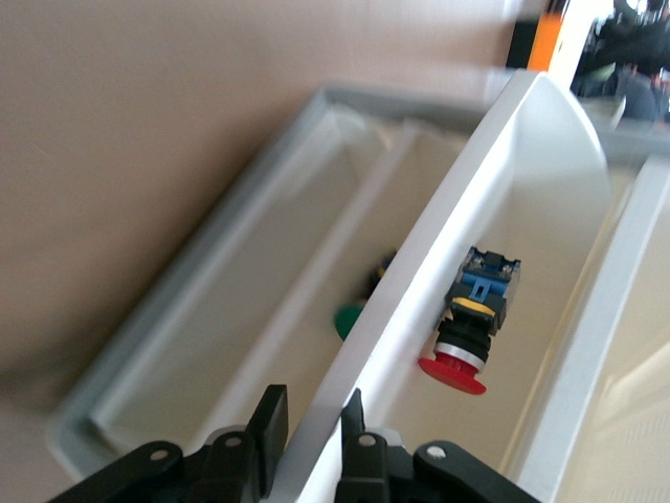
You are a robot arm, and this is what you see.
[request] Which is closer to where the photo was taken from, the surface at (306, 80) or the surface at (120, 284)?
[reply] The surface at (120, 284)
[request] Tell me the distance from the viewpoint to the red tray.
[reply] No red tray visible
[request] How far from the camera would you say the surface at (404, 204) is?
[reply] Roughly 0.281 m
